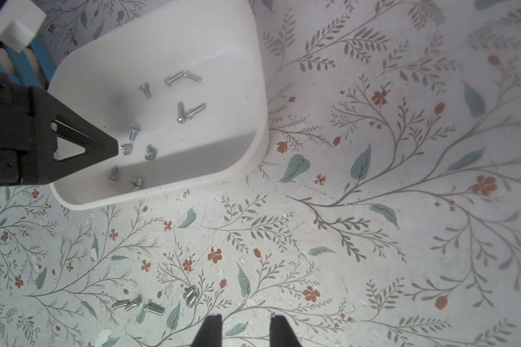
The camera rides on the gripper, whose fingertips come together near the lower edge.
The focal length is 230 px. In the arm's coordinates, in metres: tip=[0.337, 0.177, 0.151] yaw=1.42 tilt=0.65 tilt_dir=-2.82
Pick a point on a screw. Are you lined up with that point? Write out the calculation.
Screw: at (143, 86)
Spot straight below the gripper: (292, 269)
Offset right in the picture ≈ -0.183 m
Offset up in the picture ≈ 0.205 m
Picture right, in the arm's axes = (cos(yaw), sin(yaw)) = (cos(1.42), sin(1.42)) = (0.150, 0.989)
Picture up, in the arm's axes = (-sin(yaw), cos(yaw)) = (-0.989, 0.150)
Move = offset right * picture right + offset up * picture up = -0.183 * (0.150, 0.989) + 0.205 * (-0.989, 0.150) = (-0.230, -0.150) m
New position = tip + move = (0.337, 0.177) + (-0.230, -0.150) = (0.107, 0.027) m
Distance to move = sqrt((-0.230)^2 + (-0.150)^2) = 0.275 m
Lined up (within 0.02 m)? 0.275 >= 0.02, so no
